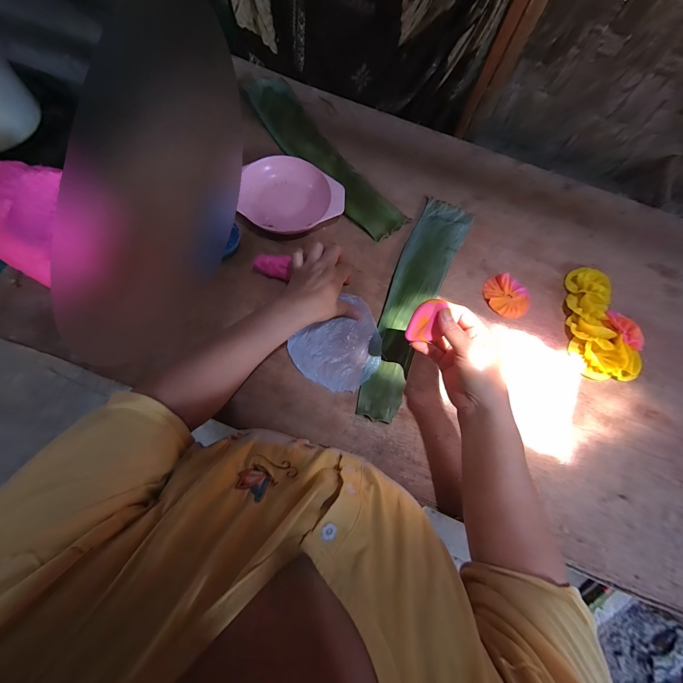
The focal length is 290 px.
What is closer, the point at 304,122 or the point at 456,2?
the point at 456,2

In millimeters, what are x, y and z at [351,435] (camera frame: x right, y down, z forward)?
(13, 125, 392)

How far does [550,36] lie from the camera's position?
1.758 feet

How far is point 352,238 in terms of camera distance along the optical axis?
19.26 inches

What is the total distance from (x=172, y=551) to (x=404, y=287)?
411 mm

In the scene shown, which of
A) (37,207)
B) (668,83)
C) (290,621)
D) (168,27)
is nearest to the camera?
(290,621)

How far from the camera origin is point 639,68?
52.4 centimetres

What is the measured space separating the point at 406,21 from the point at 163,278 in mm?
559

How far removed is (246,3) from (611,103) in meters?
0.71

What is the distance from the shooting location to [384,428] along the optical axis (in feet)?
1.31

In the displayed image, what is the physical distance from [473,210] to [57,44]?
110.6 cm

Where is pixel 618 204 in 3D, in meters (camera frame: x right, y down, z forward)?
(0.516, -0.254, 0.545)

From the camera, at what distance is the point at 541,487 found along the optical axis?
38.9 cm

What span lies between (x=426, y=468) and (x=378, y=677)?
24.2 centimetres

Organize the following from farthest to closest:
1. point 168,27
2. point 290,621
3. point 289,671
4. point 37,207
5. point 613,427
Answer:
point 168,27, point 613,427, point 37,207, point 290,621, point 289,671

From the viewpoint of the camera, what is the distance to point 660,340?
0.48 m

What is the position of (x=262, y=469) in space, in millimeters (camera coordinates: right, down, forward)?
(-71, 116, 266)

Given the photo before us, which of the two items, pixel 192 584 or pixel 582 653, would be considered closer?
pixel 192 584

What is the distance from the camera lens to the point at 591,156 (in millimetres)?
655

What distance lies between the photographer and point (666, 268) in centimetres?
52.1

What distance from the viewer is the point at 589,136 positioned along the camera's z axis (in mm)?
632

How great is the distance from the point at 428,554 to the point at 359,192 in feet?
1.67

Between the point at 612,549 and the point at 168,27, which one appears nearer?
the point at 612,549
